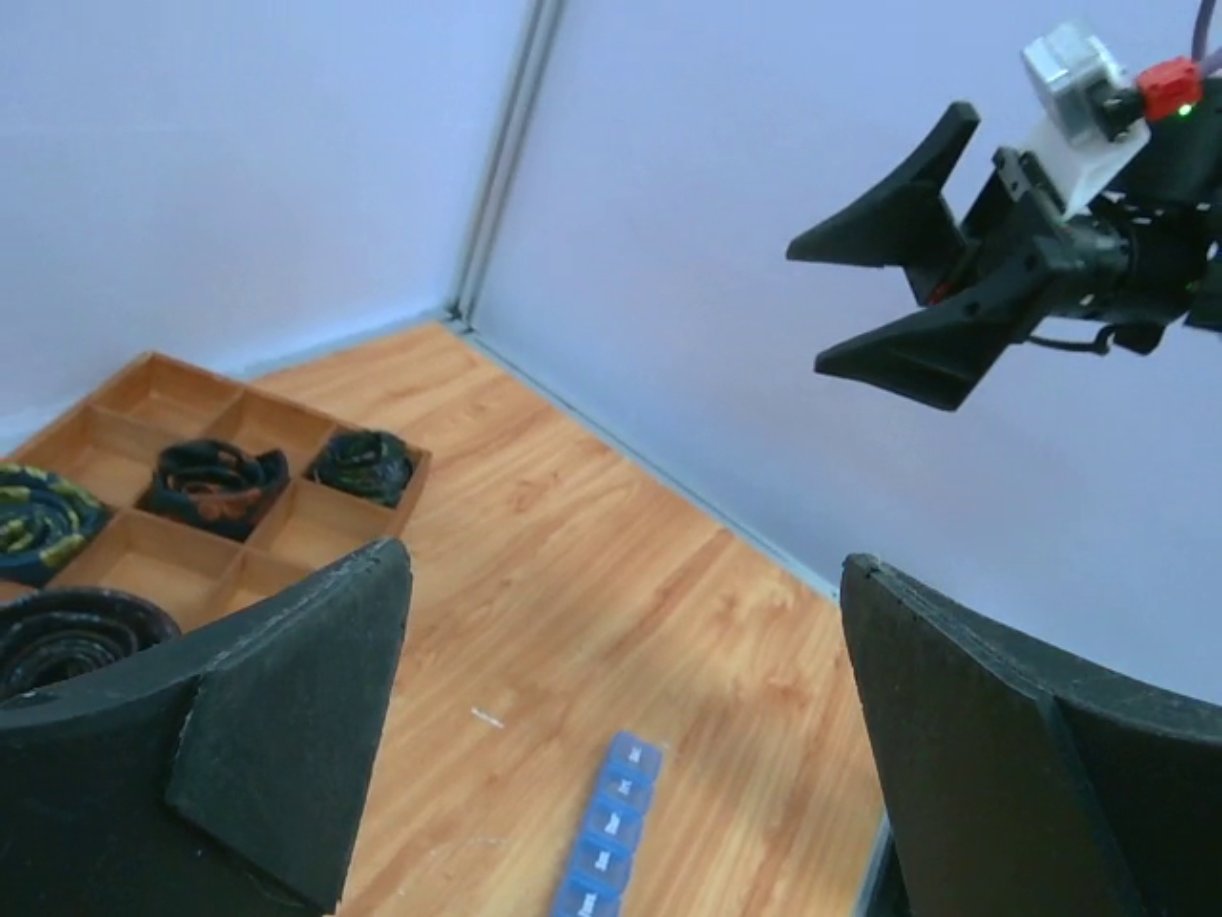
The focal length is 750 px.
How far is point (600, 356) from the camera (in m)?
0.953
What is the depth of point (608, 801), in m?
0.515
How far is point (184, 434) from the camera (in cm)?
63.8
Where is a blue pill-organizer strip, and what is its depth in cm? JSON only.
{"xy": [613, 822], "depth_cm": 50.2}
